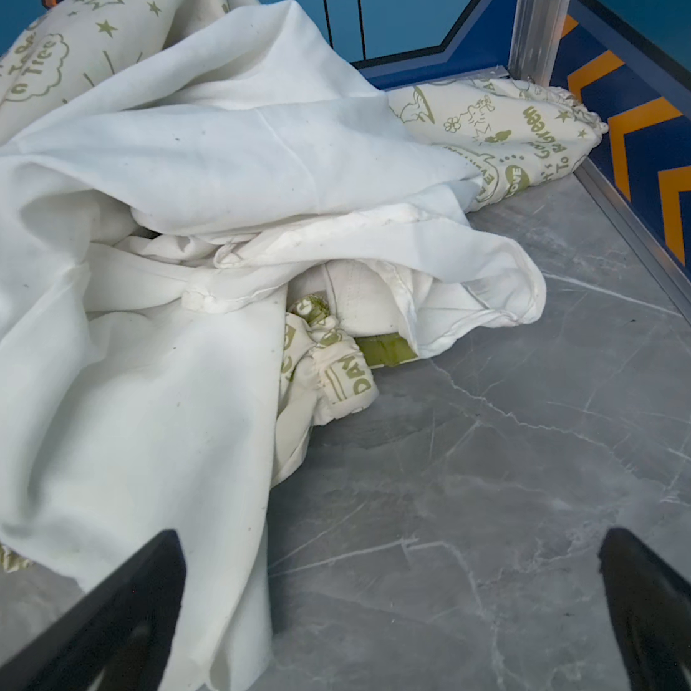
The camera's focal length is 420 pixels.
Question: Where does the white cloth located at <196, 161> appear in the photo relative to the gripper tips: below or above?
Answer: Above.

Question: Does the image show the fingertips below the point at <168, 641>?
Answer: No.

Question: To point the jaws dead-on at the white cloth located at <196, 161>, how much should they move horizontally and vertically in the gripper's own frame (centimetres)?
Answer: Left by 7.8 centimetres, up by 6.1 centimetres.

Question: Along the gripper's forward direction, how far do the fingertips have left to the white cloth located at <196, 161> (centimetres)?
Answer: 11.8 centimetres.

